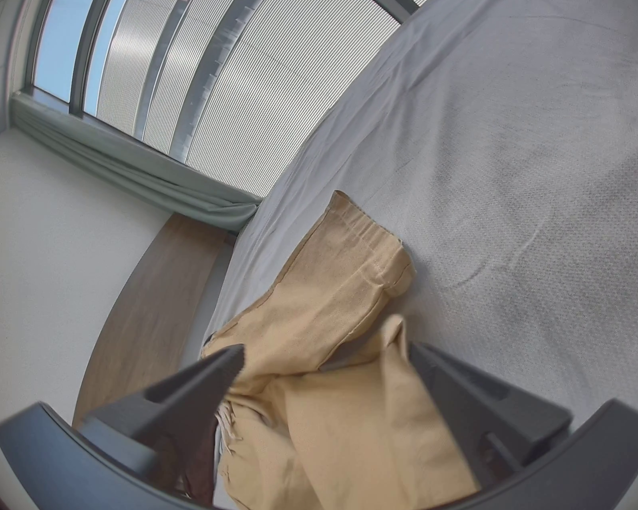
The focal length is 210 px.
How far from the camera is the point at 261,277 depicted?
0.489m

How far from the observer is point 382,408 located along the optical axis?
11.3cm

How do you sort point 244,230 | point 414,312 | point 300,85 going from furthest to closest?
1. point 244,230
2. point 300,85
3. point 414,312

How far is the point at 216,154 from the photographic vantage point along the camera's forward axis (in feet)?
3.435

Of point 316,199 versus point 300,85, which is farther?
point 300,85

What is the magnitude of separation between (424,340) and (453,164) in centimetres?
14.2

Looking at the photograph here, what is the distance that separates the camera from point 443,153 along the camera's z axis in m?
0.159

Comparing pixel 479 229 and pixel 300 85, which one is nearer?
pixel 479 229

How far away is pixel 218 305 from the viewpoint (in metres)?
0.883

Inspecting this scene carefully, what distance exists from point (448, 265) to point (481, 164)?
8.3 centimetres

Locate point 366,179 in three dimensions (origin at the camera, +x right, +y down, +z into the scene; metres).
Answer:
(0.064, -0.102, 0.266)

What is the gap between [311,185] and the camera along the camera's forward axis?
466mm

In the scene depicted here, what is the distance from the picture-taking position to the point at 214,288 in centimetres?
108.3

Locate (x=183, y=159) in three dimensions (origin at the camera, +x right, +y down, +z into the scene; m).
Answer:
(-0.830, -0.568, 1.048)

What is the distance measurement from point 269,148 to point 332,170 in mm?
833

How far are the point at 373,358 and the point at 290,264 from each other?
241 mm

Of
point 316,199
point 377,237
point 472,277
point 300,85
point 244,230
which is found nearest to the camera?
point 472,277

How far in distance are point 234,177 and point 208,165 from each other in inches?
6.77

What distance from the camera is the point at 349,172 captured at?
0.322 metres

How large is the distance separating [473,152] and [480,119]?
0.041m

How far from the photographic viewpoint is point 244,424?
20.1 cm

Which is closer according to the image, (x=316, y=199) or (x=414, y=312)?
(x=414, y=312)

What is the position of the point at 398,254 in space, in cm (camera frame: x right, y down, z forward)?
(4.4, 0.0, 11.0)
